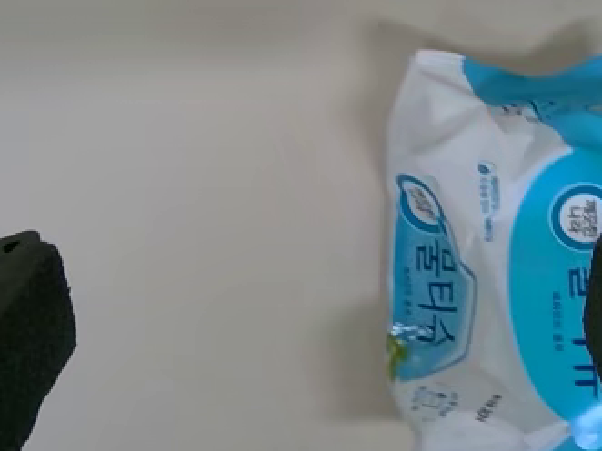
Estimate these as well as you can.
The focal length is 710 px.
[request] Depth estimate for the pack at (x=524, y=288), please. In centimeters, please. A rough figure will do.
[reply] 19 centimeters.
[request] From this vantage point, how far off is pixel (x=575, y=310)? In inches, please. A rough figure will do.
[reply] 7 inches.
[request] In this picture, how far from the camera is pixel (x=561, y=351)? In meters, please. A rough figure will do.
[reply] 0.19 meters.
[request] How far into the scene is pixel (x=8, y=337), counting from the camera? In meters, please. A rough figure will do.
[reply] 0.10 meters.
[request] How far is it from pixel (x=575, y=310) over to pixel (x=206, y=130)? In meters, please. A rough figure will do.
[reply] 0.13 meters.
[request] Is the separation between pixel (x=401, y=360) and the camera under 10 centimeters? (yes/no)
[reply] No.
